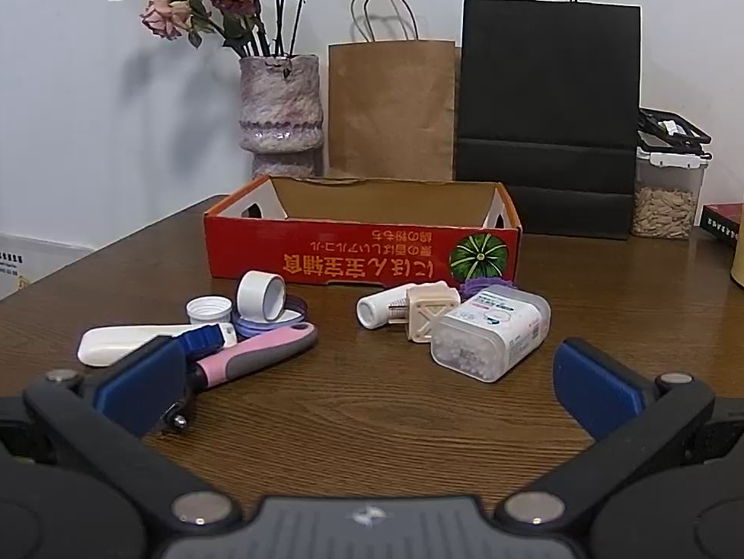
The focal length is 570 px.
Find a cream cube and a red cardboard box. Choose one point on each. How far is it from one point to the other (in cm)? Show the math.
Cream cube: at (430, 311), depth ≈ 46.6 cm
Red cardboard box: at (362, 248), depth ≈ 57.5 cm
Offset in the image plane ≈ 7.3 cm
Depth offset = 57.5 - 46.6 = 10.9 cm
Straight-line distance = √(offset in the image plane² + depth offset²) = √(7.3² + 10.9²) = 13.1 cm
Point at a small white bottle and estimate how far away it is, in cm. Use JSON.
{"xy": [380, 309], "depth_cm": 48.9}
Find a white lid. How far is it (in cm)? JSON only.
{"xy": [209, 309], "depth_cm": 49.3}
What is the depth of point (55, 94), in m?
1.10
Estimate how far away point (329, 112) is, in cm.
91.1
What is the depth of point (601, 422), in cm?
10.4
